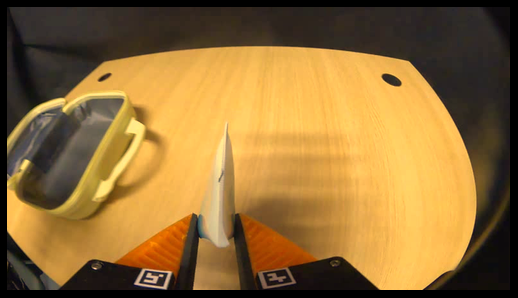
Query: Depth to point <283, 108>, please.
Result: 350 mm
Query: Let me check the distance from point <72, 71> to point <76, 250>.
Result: 861 mm
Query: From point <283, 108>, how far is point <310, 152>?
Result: 106 mm
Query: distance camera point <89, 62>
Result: 542 mm
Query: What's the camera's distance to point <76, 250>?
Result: 188 mm
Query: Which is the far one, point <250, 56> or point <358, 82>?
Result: Point <250, 56>
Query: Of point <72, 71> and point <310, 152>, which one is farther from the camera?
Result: Point <72, 71>
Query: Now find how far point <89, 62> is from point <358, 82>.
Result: 923 mm
